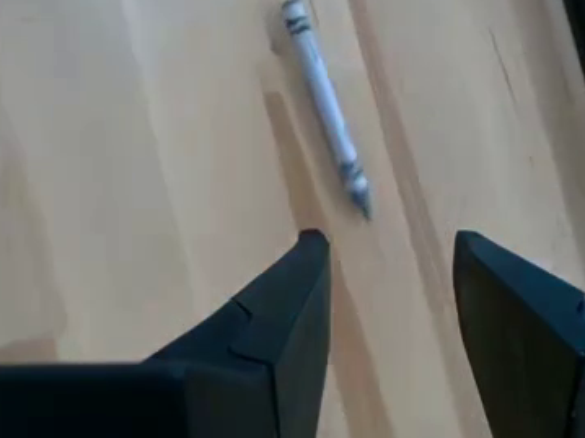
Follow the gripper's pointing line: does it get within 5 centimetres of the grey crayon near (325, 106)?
yes
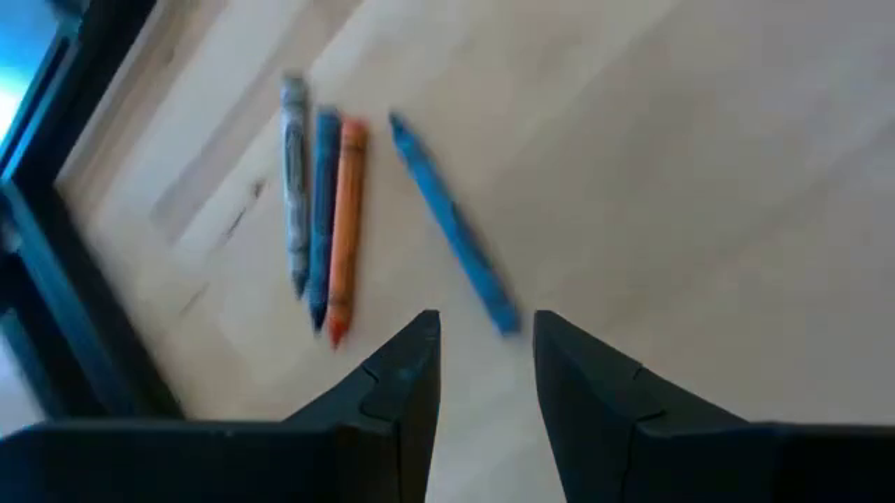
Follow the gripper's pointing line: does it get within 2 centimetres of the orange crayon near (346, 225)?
no
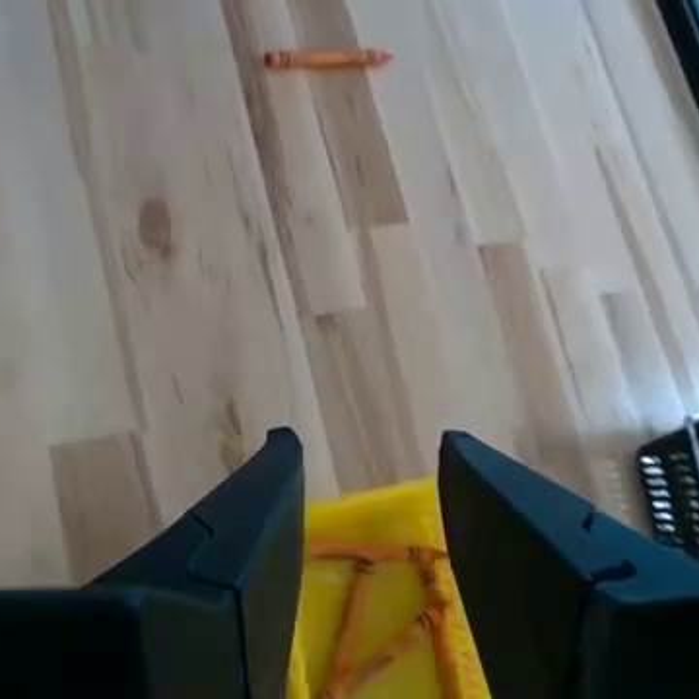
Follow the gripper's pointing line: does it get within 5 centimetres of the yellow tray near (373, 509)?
no
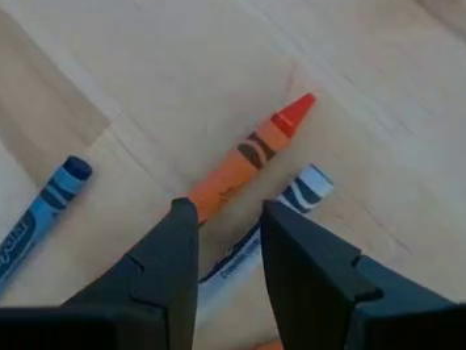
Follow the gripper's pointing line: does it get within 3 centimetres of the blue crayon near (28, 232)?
no
